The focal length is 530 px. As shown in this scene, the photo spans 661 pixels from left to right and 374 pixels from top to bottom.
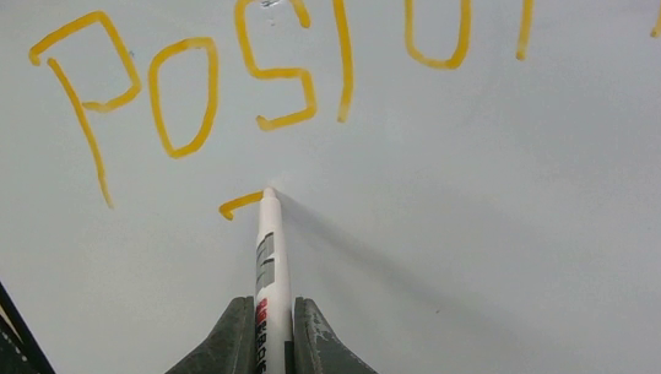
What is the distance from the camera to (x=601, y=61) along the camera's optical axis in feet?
0.596

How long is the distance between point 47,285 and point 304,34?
152 millimetres

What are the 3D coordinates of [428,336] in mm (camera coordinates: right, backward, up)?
(40, -221, -62)

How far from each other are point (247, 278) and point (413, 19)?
0.385 ft

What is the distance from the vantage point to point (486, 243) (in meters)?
0.207

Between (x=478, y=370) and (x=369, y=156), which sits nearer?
(x=369, y=156)

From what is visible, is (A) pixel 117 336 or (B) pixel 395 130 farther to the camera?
(A) pixel 117 336

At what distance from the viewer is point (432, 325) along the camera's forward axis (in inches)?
8.63

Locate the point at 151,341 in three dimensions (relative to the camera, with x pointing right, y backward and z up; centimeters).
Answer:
(-8.0, -22.7, -6.9)

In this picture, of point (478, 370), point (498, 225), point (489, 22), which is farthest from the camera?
point (478, 370)

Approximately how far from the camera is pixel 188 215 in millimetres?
209

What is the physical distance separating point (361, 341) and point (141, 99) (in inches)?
5.19

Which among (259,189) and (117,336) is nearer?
(259,189)

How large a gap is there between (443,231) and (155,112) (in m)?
0.118

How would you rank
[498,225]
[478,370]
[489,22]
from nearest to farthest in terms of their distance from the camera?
1. [489,22]
2. [498,225]
3. [478,370]

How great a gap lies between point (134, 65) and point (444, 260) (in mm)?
138

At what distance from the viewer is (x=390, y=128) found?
19.4cm

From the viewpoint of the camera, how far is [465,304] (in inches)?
8.49

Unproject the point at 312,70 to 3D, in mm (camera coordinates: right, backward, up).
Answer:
(-7, -189, 40)

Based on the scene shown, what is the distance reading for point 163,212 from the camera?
0.208m

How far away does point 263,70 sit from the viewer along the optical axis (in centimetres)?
19.0

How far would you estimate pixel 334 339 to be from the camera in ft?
0.353

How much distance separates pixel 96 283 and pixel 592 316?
203mm
